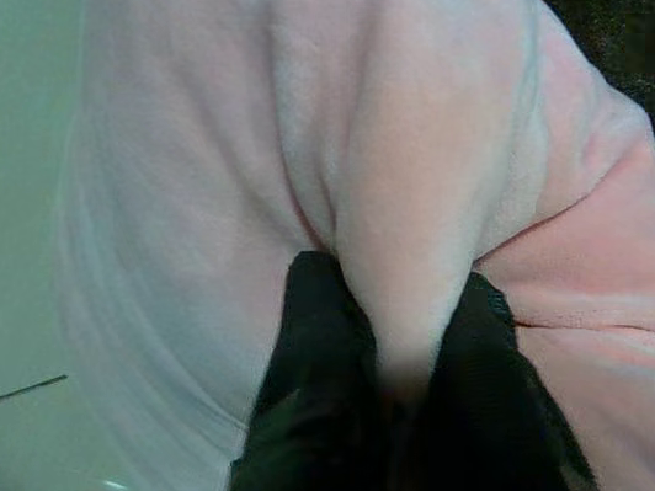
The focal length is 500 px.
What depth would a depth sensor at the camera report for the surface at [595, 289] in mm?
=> 103
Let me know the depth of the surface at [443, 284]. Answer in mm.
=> 63
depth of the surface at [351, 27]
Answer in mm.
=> 68
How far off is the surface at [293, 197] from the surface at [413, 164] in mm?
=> 32
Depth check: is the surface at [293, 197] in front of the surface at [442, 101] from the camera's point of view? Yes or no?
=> no
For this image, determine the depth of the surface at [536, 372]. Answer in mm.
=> 60
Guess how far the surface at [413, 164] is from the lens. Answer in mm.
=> 61
